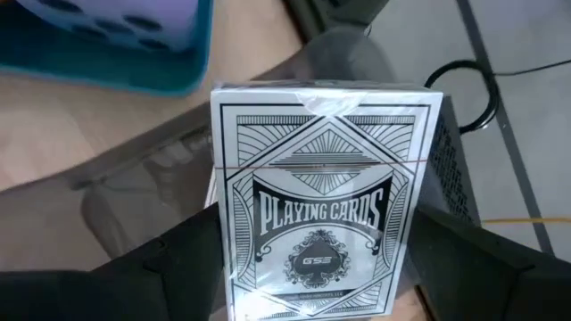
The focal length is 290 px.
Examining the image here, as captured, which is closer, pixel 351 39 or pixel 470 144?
pixel 351 39

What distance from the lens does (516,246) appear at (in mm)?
67

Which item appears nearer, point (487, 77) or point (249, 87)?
point (249, 87)

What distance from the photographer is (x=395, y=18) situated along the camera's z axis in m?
1.17

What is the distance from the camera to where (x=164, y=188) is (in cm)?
19.3

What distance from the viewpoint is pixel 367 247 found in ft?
0.32

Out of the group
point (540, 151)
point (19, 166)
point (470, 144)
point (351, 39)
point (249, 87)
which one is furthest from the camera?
point (540, 151)

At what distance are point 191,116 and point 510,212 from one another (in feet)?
5.68

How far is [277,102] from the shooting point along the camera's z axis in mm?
77

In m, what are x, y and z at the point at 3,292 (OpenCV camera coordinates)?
(-0.034, 0.016, 0.034)

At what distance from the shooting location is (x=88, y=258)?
182 mm

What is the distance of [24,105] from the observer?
0.17 metres

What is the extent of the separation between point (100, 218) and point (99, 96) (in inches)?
3.05

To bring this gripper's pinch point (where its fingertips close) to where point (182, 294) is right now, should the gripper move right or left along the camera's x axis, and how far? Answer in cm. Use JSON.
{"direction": "left", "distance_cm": 3.5}

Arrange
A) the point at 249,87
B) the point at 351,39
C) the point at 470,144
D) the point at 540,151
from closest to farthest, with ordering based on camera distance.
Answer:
1. the point at 249,87
2. the point at 351,39
3. the point at 470,144
4. the point at 540,151

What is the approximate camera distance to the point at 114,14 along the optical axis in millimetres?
126

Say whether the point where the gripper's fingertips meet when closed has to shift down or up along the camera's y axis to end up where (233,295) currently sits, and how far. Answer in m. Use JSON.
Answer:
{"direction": "down", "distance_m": 0.029}

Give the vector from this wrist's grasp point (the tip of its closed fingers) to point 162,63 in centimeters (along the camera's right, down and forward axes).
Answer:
(-8.7, -7.9, 6.8)

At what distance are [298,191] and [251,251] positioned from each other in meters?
0.03

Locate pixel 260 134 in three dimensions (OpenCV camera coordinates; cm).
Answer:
(-0.7, -0.8, 8.0)

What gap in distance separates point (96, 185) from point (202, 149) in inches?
2.70

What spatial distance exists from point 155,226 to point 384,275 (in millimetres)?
152

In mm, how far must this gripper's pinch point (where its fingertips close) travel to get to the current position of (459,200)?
615

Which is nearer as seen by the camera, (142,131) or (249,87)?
(249,87)

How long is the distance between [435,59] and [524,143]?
66.8cm

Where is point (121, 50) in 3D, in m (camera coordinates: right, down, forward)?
(-0.102, -0.069, 0.177)

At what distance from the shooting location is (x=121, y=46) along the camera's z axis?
0.576 feet
